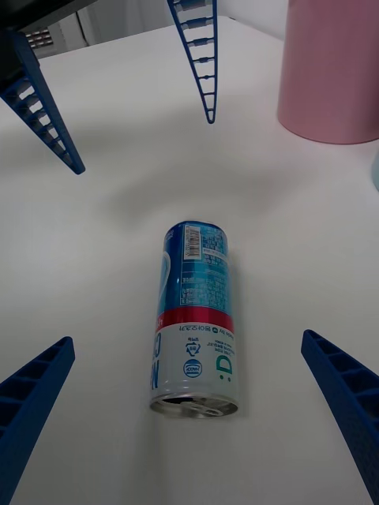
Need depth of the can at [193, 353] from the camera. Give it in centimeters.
17.5 centimeters.
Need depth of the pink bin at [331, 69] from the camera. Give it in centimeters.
31.8 centimeters.
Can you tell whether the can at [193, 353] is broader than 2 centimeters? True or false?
True.
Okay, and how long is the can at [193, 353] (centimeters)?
13.5 centimeters.
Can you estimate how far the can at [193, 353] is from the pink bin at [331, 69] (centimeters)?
32.2 centimeters.
